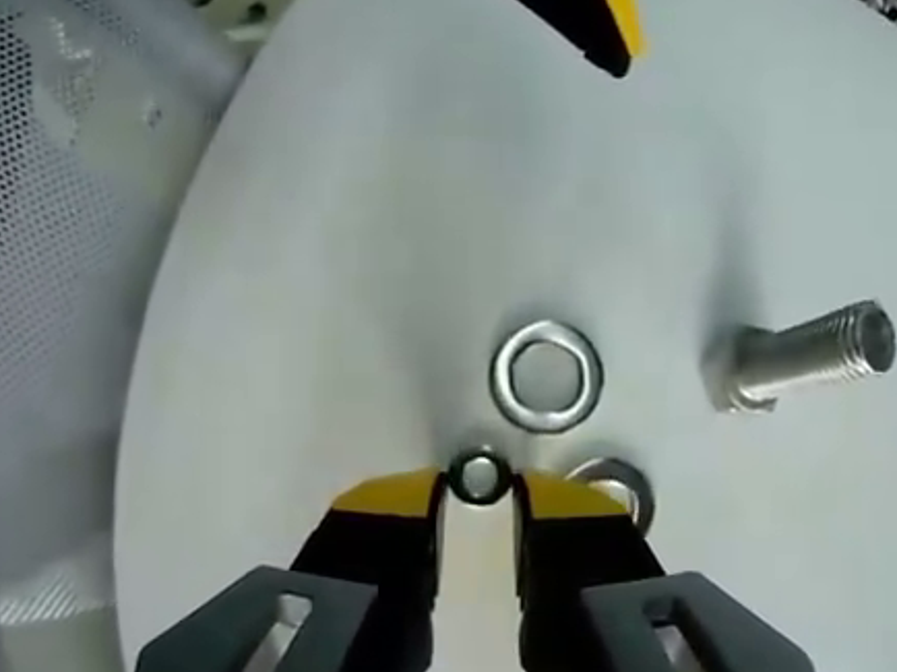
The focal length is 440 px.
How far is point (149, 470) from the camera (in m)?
0.12
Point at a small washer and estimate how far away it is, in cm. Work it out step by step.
Location: (542, 333)
Edge pixels: (507, 340), (586, 419)
Size in the image = √((586 − 507)² + (419 − 340)²) = 112 px
True size ≈ 3.6 cm
Depth = focal length × true size ÷ size in the image = 440 × 3.6 ÷ 112 = 14.1 cm
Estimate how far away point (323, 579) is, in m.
0.06
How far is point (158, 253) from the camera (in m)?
0.15
